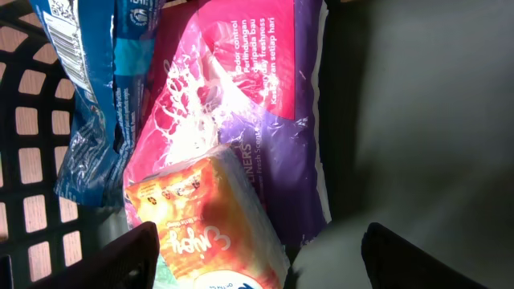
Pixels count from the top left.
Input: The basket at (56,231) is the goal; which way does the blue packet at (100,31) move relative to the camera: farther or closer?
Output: farther
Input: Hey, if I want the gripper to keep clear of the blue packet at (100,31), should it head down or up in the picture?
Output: down
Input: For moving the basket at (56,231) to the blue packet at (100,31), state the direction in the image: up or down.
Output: up
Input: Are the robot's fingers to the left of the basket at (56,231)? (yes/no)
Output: no
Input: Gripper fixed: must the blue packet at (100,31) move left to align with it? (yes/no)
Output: no
